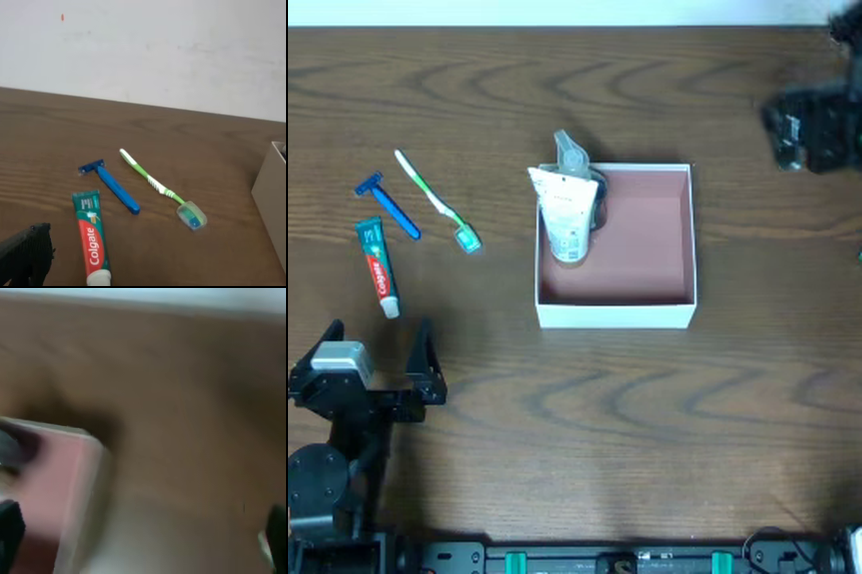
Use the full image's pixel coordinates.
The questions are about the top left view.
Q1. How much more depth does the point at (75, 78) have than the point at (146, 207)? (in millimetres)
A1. approx. 266 mm

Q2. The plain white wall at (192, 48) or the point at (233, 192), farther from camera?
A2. the plain white wall at (192, 48)

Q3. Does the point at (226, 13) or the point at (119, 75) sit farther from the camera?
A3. the point at (119, 75)

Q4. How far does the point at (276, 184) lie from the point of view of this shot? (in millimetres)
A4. approx. 301 mm

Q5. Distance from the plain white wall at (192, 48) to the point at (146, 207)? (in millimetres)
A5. approx. 369 mm

